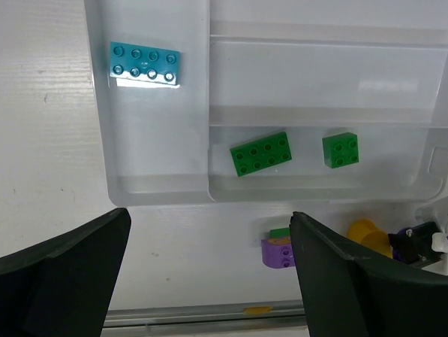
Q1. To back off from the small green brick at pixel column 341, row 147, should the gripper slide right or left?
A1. left

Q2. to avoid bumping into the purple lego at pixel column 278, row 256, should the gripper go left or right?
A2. left

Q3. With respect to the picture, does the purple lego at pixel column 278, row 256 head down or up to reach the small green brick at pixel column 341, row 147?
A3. up

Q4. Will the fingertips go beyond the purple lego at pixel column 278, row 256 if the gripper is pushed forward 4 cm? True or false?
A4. false

